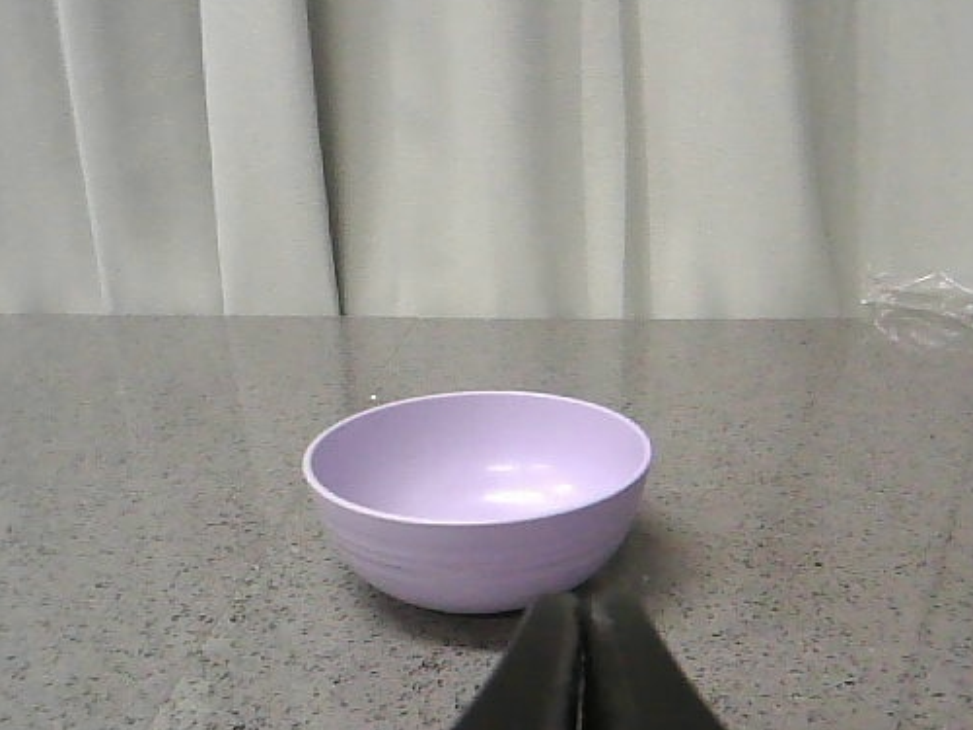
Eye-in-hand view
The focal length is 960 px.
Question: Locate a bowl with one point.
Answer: [477, 497]

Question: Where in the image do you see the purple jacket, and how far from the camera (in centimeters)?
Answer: I don't see a purple jacket.

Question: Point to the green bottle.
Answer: I'd need a view that shows the green bottle, and this one doesn't.

